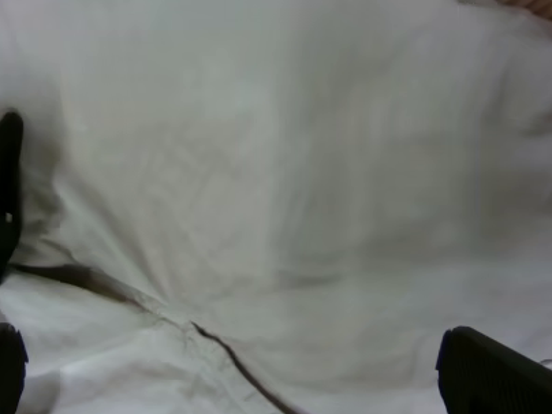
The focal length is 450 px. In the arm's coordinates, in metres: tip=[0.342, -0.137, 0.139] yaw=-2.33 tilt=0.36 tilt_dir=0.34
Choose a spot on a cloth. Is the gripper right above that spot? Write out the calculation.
Cloth: pixel (317, 148)
Where the gripper would land: (322, 181)
Error right in the picture ≈ -0.004 m
Error up in the picture ≈ 0.018 m
Picture right, in the arm's axes = (cos(yaw), sin(yaw)) = (cos(-2.33), sin(-2.33)) = (-0.688, -0.725)
Picture up, in the arm's axes = (-sin(yaw), cos(yaw)) = (0.725, -0.688)
Move = error right * picture right + error up * picture up = -0.004 * (-0.688, -0.725) + 0.018 * (0.725, -0.688) = (0.016, -0.009) m
Target = tip + move = (0.342, -0.137) + (0.016, -0.009) = (0.358, -0.146) m
Length of the move = sqrt(0.016^2 + (-0.009)^2) = 0.018 m
Lined up (within 0.02 m)? 0.018 < 0.02, so yes
